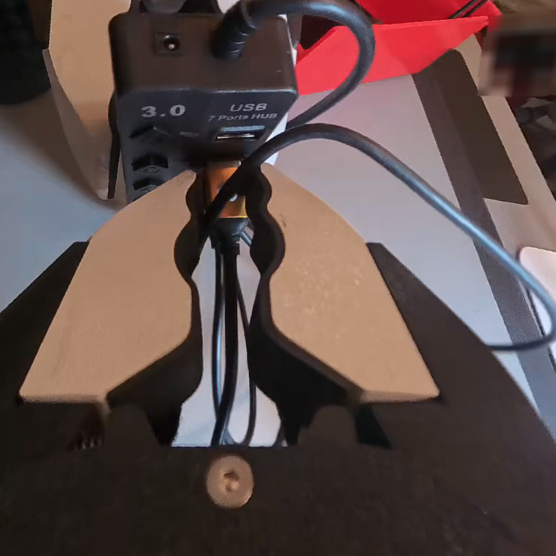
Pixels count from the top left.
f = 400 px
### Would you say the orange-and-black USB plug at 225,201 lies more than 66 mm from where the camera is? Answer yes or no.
yes

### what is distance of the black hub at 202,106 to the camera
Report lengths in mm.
about 92 mm

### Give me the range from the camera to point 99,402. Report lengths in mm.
about 65 mm

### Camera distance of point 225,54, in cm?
about 8.7 cm

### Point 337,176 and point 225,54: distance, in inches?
about 11.5 in

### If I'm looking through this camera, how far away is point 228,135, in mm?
about 110 mm

